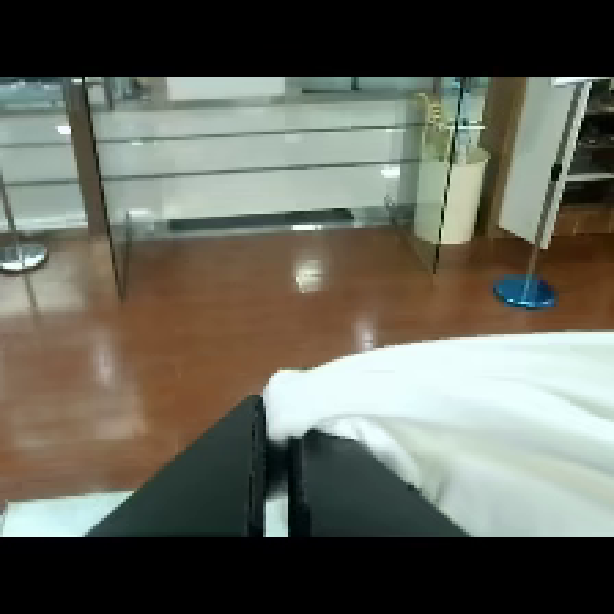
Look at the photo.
Let me know the depth of the surface at (272, 368). Measure in metres. Tell me briefly.

Its depth is about 1.8m.

